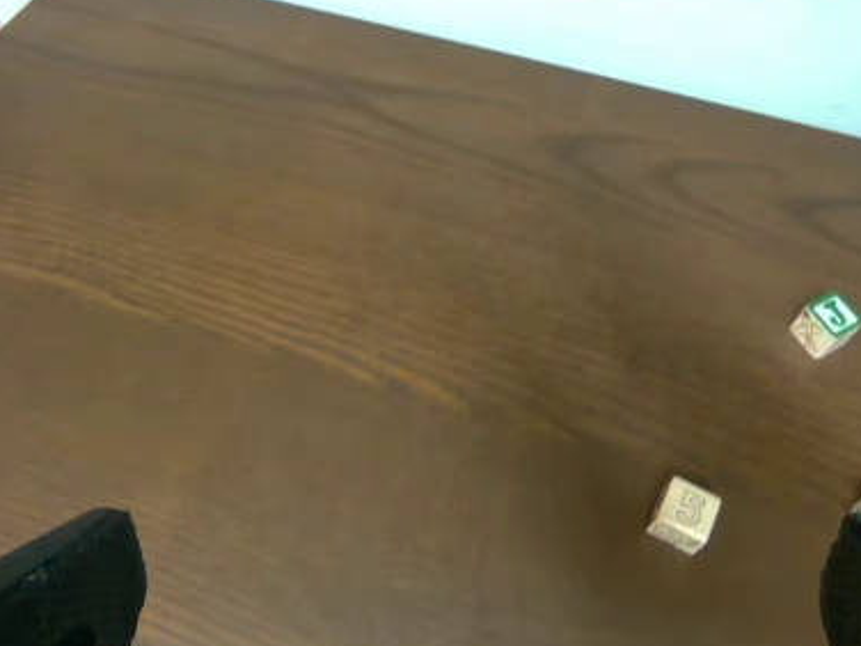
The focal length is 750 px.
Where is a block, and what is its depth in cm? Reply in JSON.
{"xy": [688, 505], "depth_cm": 42.8}
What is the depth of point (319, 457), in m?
0.463
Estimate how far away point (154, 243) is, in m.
0.548
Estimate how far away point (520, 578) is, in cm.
42.9
